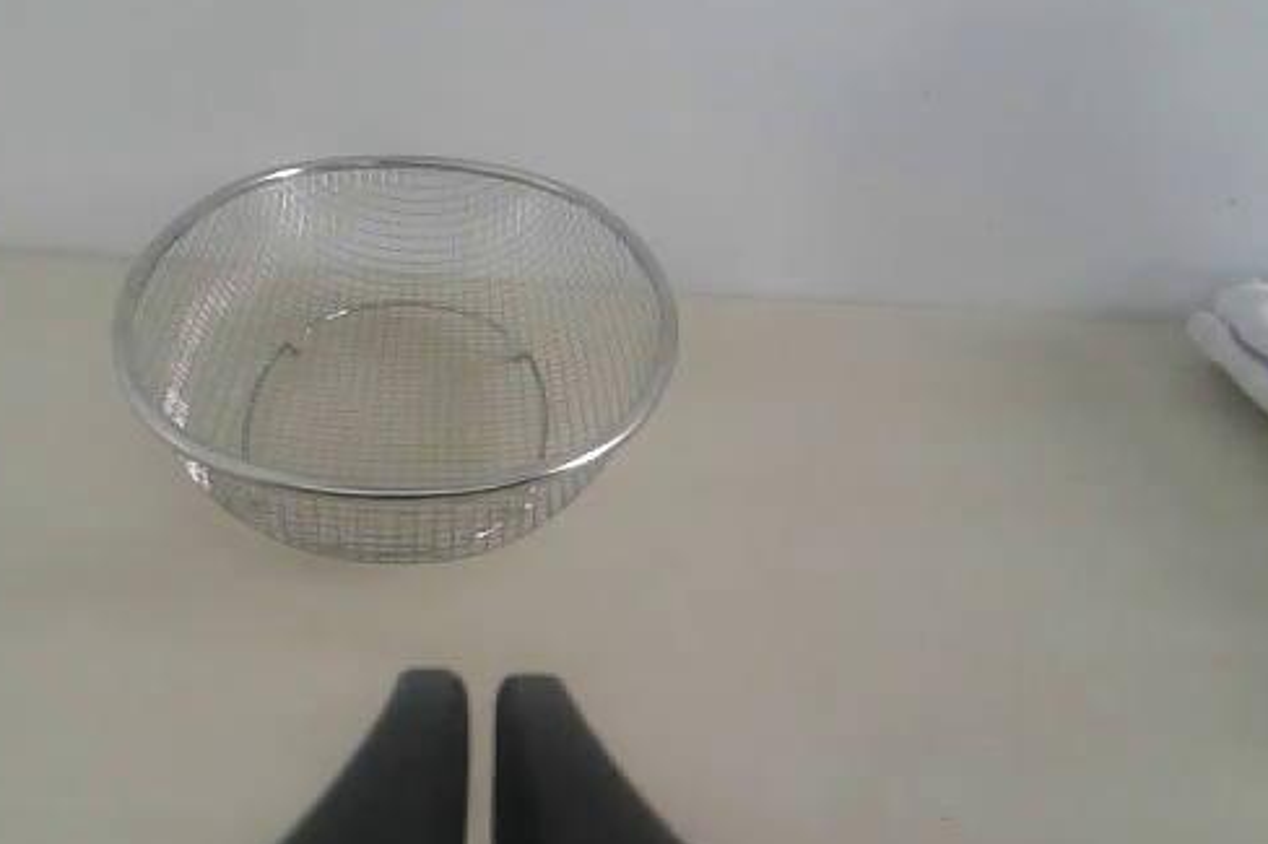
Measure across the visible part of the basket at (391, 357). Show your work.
Physical size ≈ 19.9 cm
Edges: (118, 359), (674, 359)
Size in pixels = 674 - 118 = 556 px
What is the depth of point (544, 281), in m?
0.632
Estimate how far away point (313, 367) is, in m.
0.593
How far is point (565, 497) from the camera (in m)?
0.461
